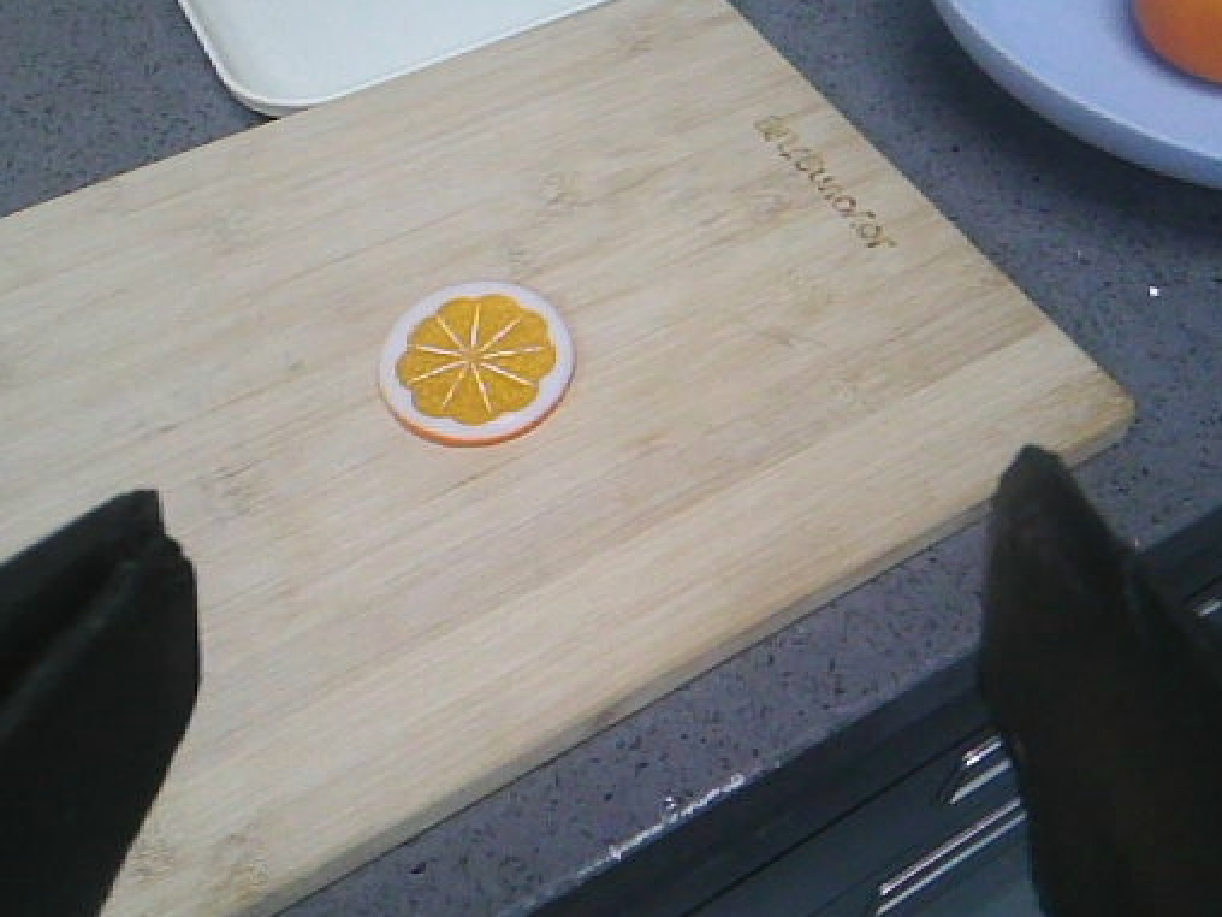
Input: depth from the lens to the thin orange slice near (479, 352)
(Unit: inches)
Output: 14 inches.
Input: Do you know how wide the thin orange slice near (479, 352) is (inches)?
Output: 2 inches.
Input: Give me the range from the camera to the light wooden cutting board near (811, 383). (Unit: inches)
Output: 14 inches.
